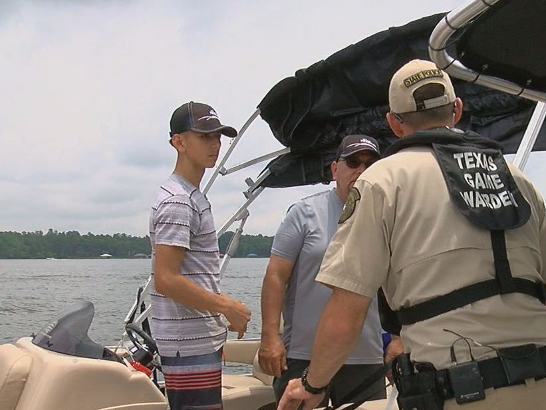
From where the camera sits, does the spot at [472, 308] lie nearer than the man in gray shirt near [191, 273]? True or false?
True.
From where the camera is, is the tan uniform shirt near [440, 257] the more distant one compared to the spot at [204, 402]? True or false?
False.
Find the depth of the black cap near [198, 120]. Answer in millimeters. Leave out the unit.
2900
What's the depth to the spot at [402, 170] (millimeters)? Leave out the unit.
2207
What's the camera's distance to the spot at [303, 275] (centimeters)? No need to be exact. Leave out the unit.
317
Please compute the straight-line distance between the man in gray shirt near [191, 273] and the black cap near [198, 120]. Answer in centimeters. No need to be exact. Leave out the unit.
53
